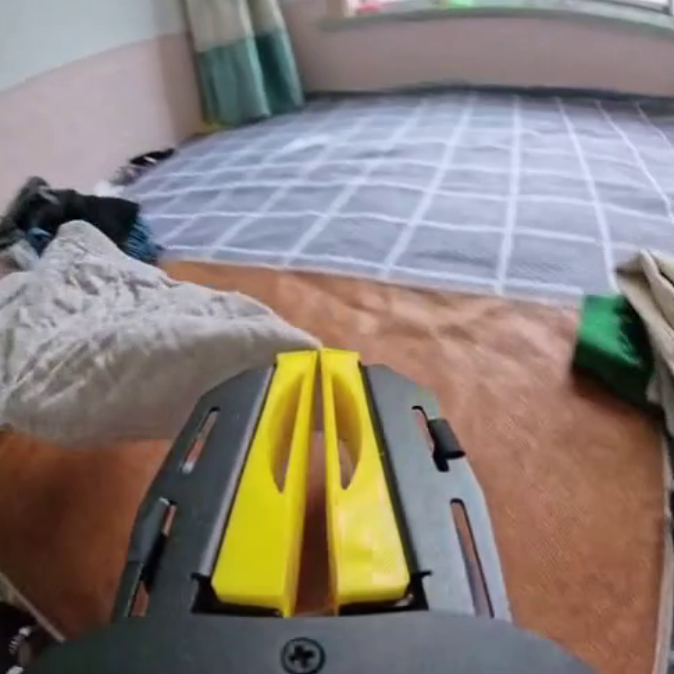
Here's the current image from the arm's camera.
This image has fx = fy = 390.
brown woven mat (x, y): 524,463
